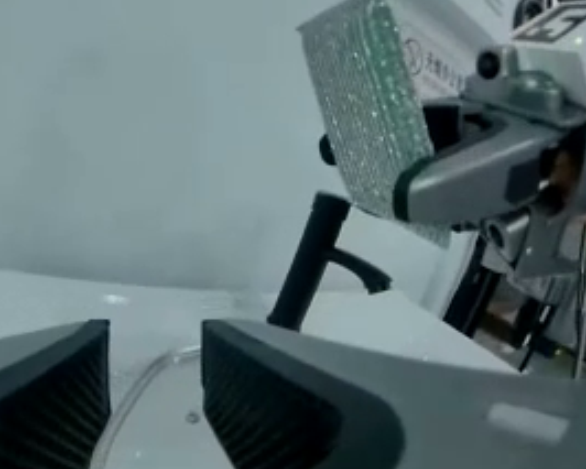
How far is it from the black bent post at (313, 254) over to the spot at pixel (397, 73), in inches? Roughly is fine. 11
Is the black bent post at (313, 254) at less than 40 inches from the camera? yes
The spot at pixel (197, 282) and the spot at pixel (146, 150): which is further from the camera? spot at pixel (197, 282)
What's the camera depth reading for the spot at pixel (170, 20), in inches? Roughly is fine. 12
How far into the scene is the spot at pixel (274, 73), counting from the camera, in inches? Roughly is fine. 16
